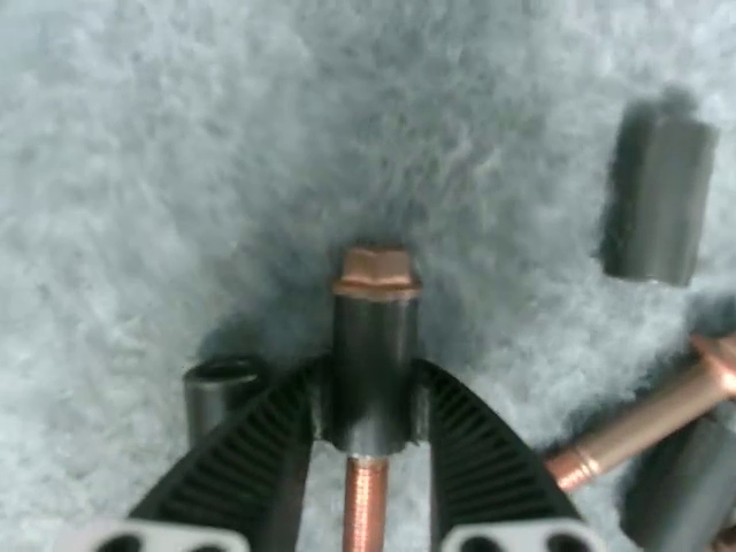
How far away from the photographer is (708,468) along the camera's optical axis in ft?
0.393

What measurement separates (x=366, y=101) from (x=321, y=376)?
57 millimetres

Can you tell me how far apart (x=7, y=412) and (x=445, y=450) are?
3.57 inches

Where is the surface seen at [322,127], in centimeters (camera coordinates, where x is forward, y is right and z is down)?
(10.3, -1.2, -3.0)

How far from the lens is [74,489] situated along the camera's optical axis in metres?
0.111

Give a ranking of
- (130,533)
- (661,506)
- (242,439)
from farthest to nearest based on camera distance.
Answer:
(661,506)
(242,439)
(130,533)

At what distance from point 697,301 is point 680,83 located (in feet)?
0.154

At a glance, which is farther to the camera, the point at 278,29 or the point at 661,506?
the point at 661,506

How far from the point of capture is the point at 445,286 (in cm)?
11.0

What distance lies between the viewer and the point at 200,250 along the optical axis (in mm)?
105

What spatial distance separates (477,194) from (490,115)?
16mm

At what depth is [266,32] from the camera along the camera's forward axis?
100 millimetres

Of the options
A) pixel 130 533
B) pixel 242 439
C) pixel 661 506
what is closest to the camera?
pixel 130 533

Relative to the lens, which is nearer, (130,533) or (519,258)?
(130,533)

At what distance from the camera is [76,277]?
105mm

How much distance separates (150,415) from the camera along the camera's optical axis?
0.110m

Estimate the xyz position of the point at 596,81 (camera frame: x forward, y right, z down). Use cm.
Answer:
(10.6, 4.4, -4.0)

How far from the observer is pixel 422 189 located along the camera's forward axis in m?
0.107

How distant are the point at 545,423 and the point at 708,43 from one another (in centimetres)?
8.7

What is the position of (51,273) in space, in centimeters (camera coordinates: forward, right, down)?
(10.5, -6.6, -0.1)

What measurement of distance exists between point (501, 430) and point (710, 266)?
2.39 inches

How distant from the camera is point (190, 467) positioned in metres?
0.085

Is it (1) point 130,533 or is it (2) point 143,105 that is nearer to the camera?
(1) point 130,533
